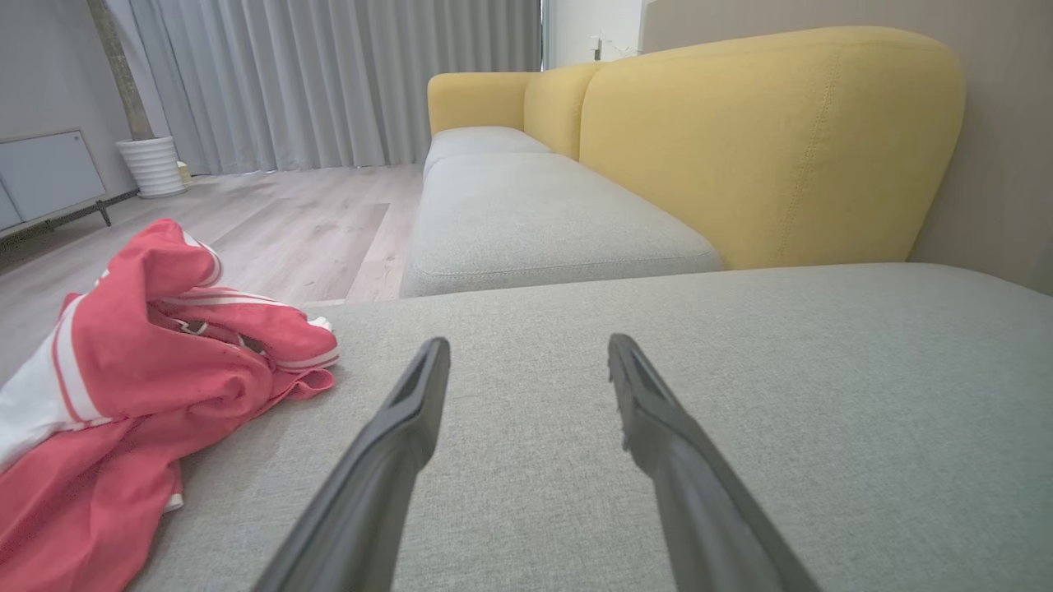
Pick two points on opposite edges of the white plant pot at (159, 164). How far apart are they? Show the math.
True size ≈ 28.0 cm
Edge pixels: (132, 172), (176, 160)
Apparent size = sqrt((176 - 132)^2 + (172 - 160)^2) = 46 px
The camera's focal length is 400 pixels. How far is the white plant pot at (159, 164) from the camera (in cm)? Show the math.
Depth = focal length * true size / apparent size = 400 * 28.0 / 46 = 243.5 cm
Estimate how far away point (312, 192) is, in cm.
264.4
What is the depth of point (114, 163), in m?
2.501
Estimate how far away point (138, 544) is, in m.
0.194
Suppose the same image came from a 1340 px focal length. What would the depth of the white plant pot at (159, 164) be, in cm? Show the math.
Depth = focal length * true size / apparent size = 1340 * 28.0 / 46 = 815.7 cm
